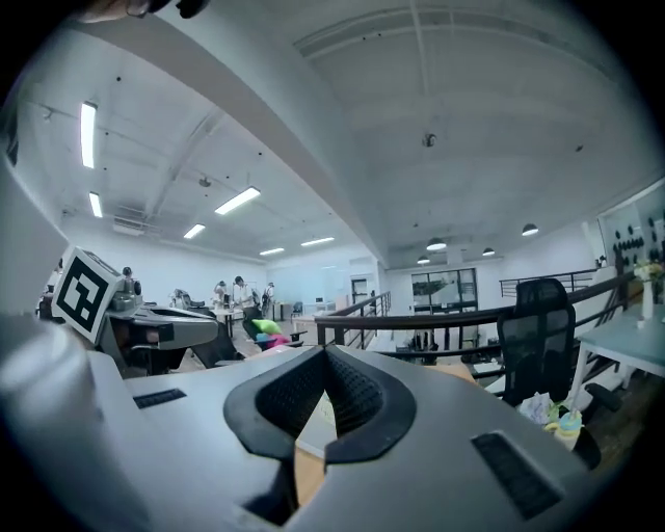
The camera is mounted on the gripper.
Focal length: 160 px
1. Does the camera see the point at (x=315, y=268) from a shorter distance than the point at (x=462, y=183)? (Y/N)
N
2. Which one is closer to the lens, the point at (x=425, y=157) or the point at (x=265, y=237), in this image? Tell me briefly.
I'd say the point at (x=425, y=157).
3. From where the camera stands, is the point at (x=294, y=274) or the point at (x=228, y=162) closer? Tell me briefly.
That's the point at (x=228, y=162).
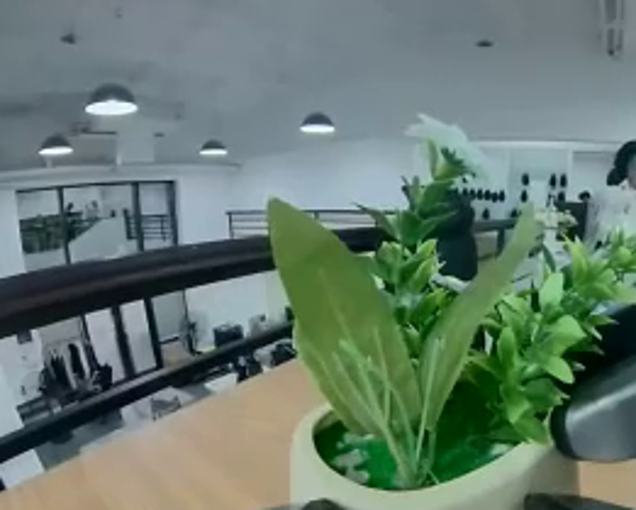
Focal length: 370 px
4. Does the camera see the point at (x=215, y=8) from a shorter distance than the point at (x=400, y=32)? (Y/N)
Y
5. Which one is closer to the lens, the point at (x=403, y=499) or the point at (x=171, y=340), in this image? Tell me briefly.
I'd say the point at (x=403, y=499).
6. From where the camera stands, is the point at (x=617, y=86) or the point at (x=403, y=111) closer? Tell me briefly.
That's the point at (x=617, y=86).
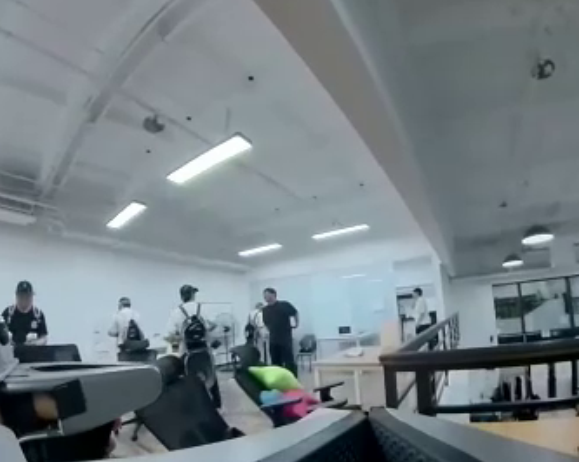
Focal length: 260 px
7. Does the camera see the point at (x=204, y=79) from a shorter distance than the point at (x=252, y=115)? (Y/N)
Y
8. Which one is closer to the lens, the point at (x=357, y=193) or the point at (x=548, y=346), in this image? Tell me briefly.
I'd say the point at (x=548, y=346).
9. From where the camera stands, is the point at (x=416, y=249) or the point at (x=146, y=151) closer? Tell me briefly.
That's the point at (x=146, y=151).
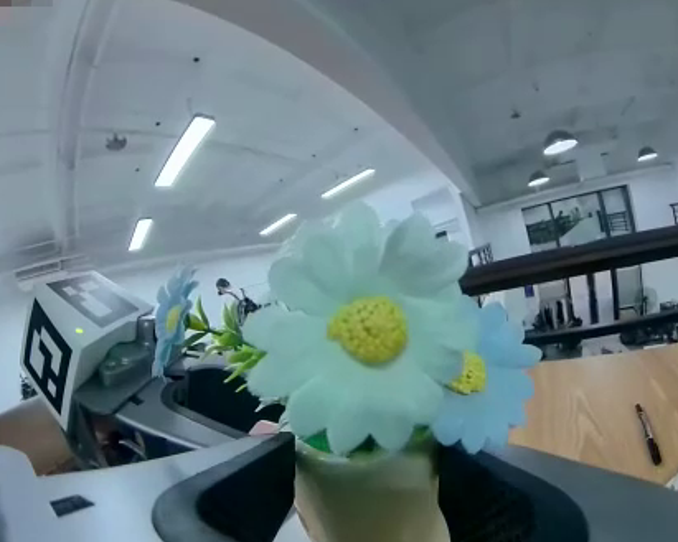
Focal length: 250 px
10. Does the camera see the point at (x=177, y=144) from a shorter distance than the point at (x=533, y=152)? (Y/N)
Y
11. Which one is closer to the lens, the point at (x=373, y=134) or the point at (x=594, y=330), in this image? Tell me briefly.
I'd say the point at (x=594, y=330).
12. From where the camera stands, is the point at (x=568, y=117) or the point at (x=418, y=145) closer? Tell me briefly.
That's the point at (x=418, y=145).
